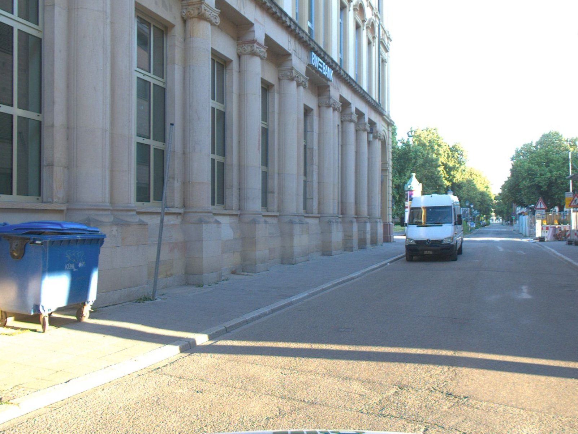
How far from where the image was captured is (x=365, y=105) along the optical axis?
2864cm

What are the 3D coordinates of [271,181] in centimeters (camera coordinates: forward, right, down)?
(1835, -56, -106)

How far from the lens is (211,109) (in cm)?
1321

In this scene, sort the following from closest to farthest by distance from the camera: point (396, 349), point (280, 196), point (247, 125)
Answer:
point (396, 349)
point (247, 125)
point (280, 196)

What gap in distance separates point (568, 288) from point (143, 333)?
10039 millimetres

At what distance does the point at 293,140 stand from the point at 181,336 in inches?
452

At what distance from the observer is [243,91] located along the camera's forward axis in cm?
1578

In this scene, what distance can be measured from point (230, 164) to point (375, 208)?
56.2ft

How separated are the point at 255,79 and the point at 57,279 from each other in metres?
9.46

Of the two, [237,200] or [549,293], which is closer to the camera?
[549,293]

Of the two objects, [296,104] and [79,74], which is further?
[296,104]

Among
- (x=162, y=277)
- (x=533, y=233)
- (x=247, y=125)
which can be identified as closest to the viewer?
(x=162, y=277)

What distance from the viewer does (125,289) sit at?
995 centimetres

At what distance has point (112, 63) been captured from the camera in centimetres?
1008

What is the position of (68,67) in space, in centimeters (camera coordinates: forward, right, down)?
(950, -360, -233)

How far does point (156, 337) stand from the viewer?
304 inches

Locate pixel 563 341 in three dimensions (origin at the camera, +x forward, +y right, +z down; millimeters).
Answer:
(7497, 3523, 1525)

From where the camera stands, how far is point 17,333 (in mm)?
7543

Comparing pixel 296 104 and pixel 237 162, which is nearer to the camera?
pixel 237 162

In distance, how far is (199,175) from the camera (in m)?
12.9

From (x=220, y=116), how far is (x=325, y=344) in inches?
369

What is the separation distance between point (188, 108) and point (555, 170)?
6946 centimetres

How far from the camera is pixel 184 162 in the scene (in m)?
13.0
